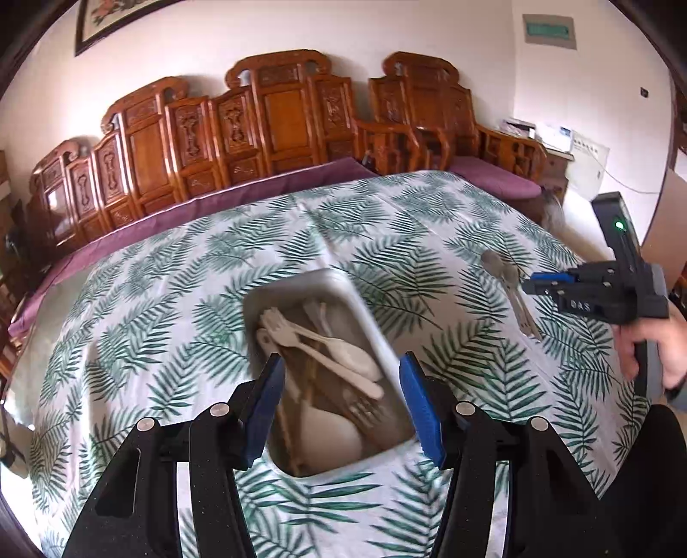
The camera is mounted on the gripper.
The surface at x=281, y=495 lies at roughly 171 millimetres from the camera.
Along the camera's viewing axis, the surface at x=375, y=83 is 1056 millimetres out.
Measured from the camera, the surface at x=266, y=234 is 483 millimetres away.
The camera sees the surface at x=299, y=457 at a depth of 191 millimetres.
